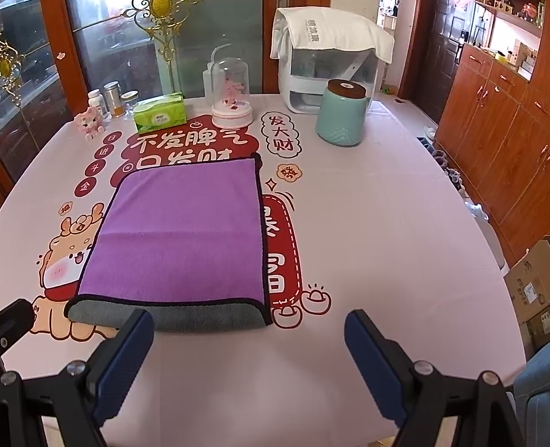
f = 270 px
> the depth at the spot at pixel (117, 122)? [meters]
Around 0.661 meters.
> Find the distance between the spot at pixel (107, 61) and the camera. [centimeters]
Around 61.8 centimeters.
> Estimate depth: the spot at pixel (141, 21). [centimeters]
Around 55.2 centimeters.
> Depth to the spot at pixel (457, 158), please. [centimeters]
Around 178.4 centimeters.
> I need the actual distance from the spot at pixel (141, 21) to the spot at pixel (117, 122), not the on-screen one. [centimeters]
Around 33.5 centimeters.
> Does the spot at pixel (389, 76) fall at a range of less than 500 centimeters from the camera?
Yes.
